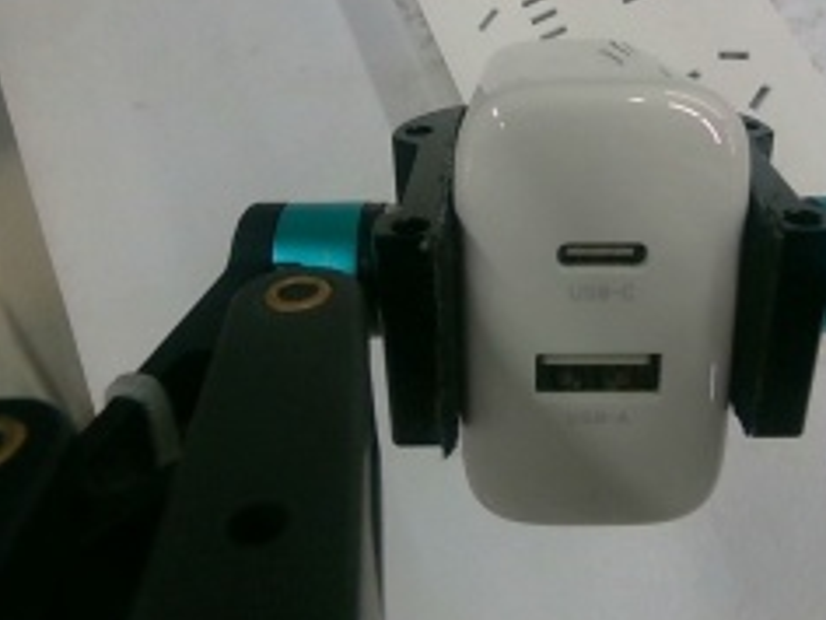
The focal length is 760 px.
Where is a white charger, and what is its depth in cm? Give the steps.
Pixel: (603, 152)
Endpoints: (463, 283), (736, 283)
Apparent size = 736 - 463 = 273 px
Actual size ≈ 3.4 cm
Distance = focal length × actual size / apparent size = 760 × 3.4 / 273 = 9.5 cm
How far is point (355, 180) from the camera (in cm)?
23.7
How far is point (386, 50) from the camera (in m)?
0.25
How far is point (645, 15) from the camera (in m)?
0.20
